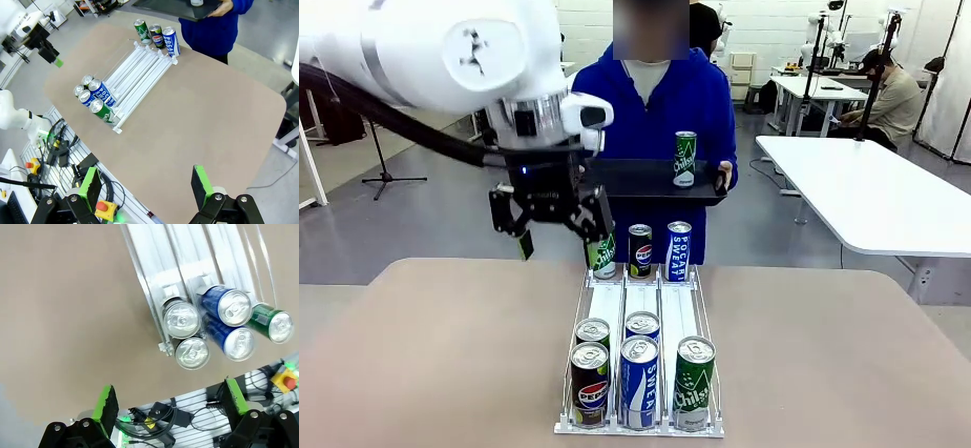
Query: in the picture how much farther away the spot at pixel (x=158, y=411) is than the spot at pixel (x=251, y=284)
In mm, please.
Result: 260mm.
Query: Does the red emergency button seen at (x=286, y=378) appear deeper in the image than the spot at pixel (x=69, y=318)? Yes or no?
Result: Yes.
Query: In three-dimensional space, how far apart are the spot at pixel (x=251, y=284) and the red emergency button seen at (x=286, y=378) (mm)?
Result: 376mm.
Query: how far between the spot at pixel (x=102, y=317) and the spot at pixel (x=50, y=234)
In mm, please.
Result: 219mm.
